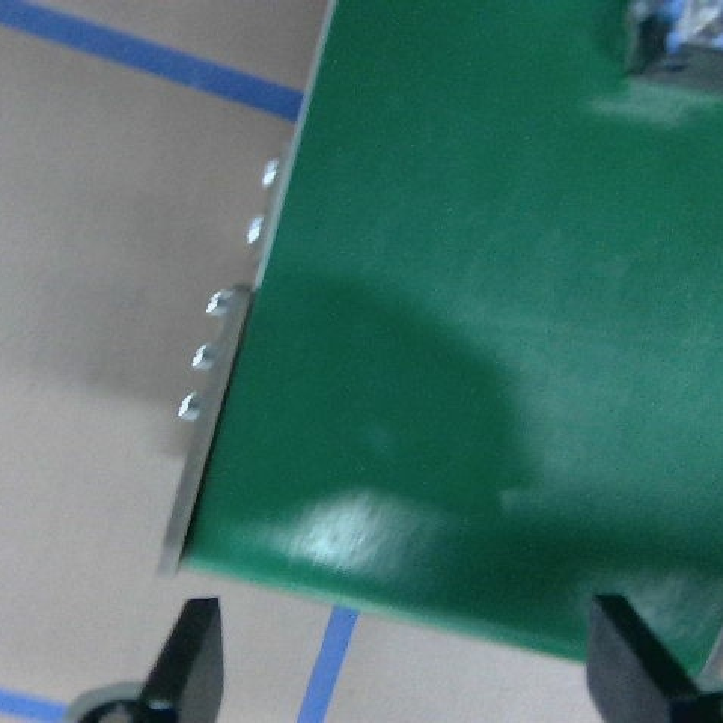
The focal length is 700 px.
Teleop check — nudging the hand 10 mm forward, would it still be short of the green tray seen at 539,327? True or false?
true
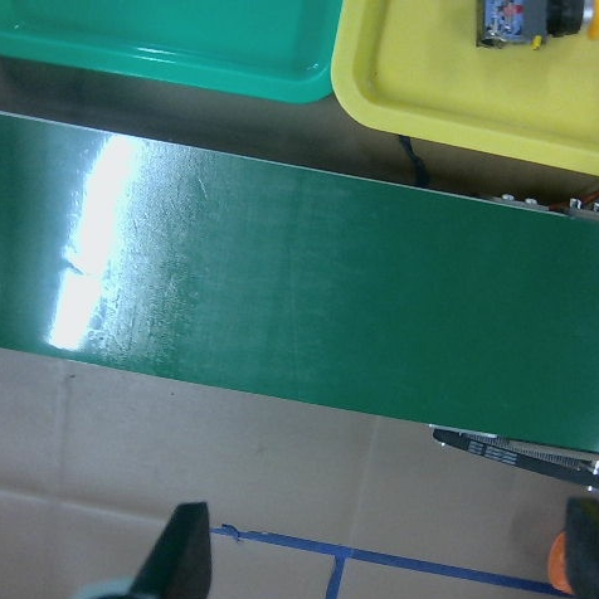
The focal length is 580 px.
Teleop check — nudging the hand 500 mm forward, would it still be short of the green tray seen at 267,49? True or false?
false
